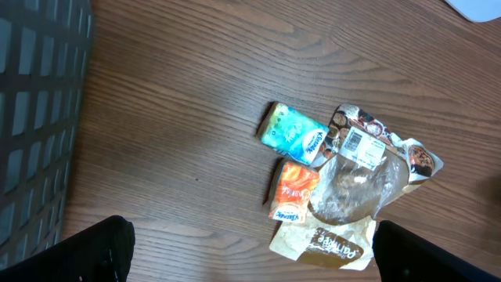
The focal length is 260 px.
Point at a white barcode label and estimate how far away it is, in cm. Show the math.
Location: (362, 149)
Edges: (345, 140), (380, 158)
Apparent span = √((380 - 345)² + (158 - 140)²) = 39 px
Actual span ≈ 4.8 cm
Depth = focal length × actual span / apparent span = 260 × 4.8 / 39 = 32.0 cm
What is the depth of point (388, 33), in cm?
33.5
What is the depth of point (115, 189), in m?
0.31
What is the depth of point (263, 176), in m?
0.34
